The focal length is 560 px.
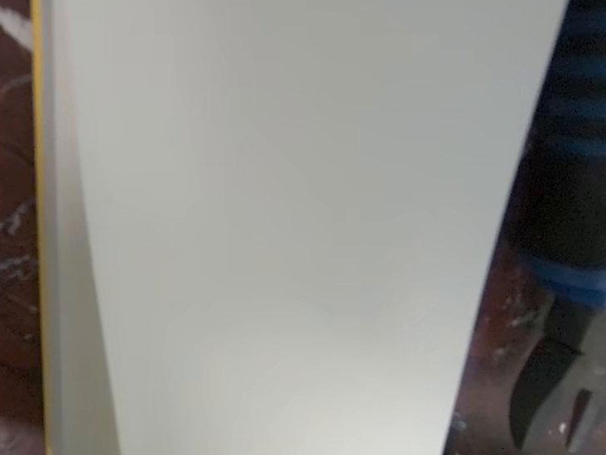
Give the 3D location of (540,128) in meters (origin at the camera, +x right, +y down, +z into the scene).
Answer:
(0.048, -0.019, 0.143)

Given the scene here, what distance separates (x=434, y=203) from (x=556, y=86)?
0.04 m

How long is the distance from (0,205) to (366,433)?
94 millimetres

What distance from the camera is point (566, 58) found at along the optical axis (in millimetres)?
131

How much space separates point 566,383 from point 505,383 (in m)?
0.02

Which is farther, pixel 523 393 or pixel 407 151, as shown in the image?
pixel 523 393

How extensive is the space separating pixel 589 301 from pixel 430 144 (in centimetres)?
5.9

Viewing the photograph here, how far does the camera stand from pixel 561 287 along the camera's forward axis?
0.493 ft

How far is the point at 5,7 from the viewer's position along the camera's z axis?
74mm

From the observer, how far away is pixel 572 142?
13.6 cm

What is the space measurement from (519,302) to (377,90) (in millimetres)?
85

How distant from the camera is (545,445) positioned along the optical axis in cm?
20.0

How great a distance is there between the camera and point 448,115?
0.12 m

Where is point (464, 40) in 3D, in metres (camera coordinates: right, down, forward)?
(0.025, -0.030, 0.111)

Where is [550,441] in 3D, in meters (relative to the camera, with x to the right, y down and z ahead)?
(0.072, 0.063, 0.201)

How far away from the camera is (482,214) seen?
132 mm

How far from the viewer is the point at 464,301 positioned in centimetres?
13.8

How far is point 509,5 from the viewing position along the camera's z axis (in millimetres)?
115

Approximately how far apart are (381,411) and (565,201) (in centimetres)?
5.7
